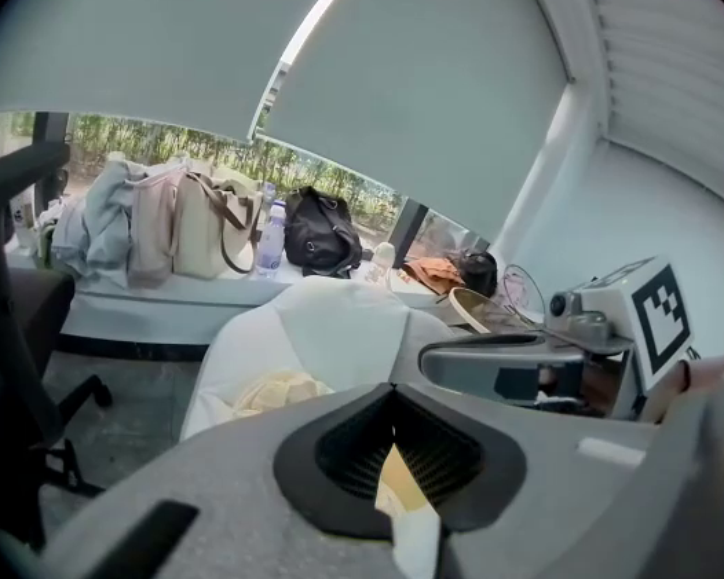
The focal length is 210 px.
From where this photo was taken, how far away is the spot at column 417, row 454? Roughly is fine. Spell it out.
three inches
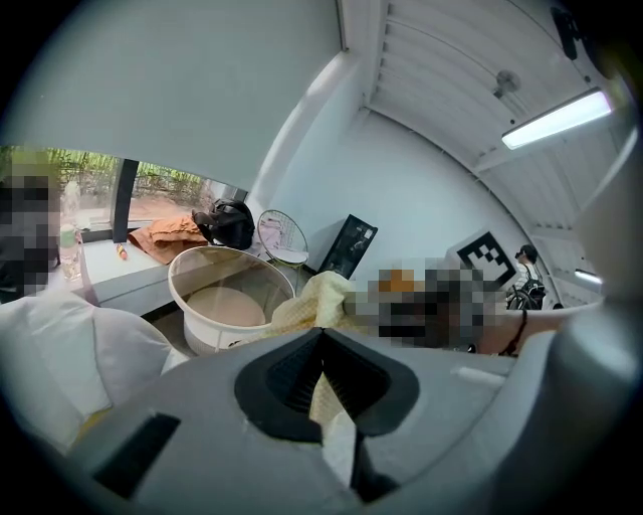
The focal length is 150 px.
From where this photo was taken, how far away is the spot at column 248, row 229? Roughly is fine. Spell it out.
forty-one inches
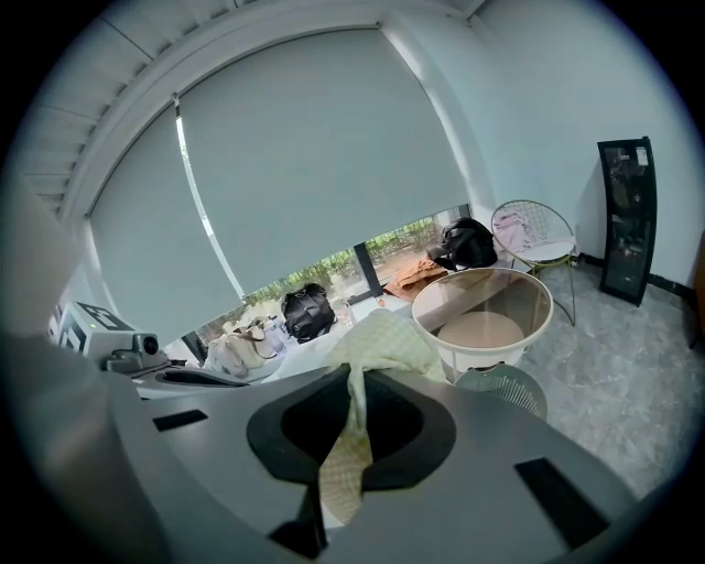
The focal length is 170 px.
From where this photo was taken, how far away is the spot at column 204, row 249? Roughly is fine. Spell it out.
thirty-four inches
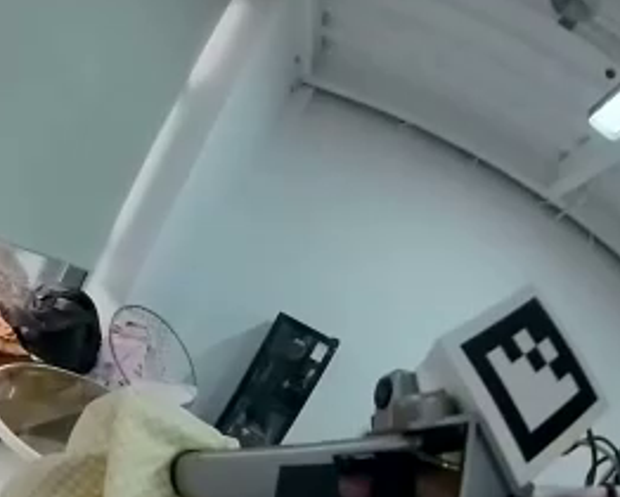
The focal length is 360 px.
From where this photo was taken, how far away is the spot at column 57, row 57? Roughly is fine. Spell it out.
thirty-four inches
